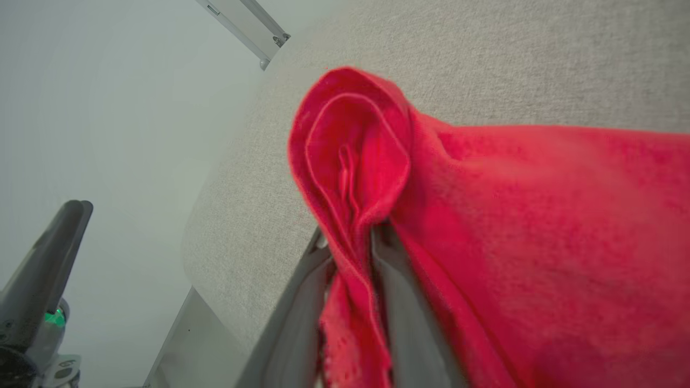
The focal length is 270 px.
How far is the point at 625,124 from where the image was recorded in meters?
0.12

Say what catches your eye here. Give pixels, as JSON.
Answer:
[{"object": "garment", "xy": [512, 215]}]
